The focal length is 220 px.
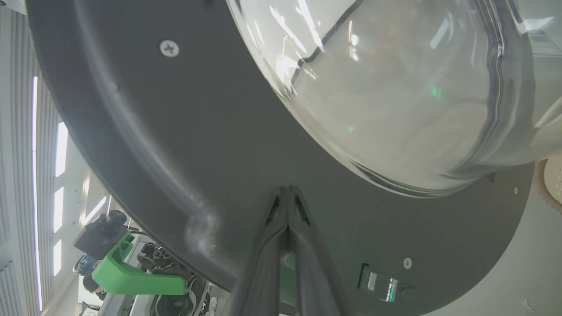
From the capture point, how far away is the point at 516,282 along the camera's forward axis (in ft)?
1.251
